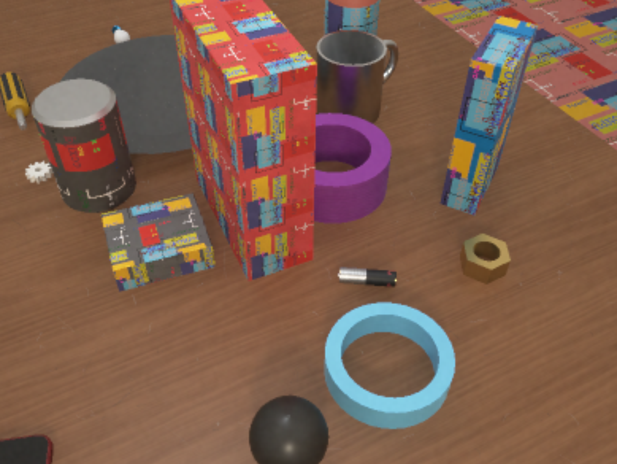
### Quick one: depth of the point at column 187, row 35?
Approximately 20.1 in.

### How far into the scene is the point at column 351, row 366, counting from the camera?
Approximately 20.5 in.

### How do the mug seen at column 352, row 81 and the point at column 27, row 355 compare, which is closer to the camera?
The point at column 27, row 355.

